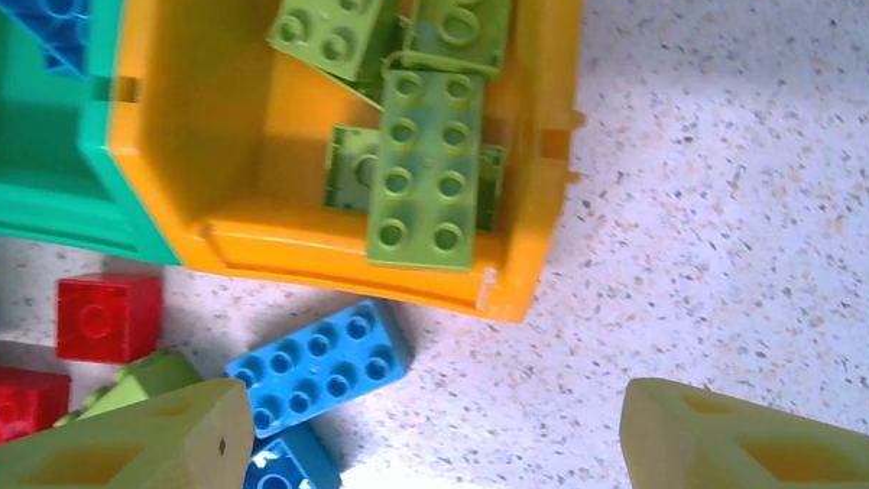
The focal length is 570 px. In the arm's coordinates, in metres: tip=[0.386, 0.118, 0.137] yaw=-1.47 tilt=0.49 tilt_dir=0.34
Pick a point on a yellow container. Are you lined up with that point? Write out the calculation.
Yellow container: at (224, 61)
Spot straight below the gripper: (470, 308)
Offset right in the image ≈ -0.082 m
Offset up in the image ≈ 0.083 m
Image right, in the arm's axes = (cos(yaw), sin(yaw)) = (cos(-1.47), sin(-1.47)) = (0.101, -0.995)
Image up, in the arm's axes = (-sin(yaw), cos(yaw)) = (0.995, 0.101)
Move = offset right · image right + offset up · image up = -0.082 · (0.101, -0.995) + 0.083 · (0.995, 0.101) = (0.074, 0.090) m
Goal = tip + move = (0.386, 0.118) + (0.074, 0.090) = (0.460, 0.208) m
Distance to move = √(0.074² + 0.090²) = 0.117 m
Lined up (within 0.02 m)? 0.117 ≥ 0.02, so no
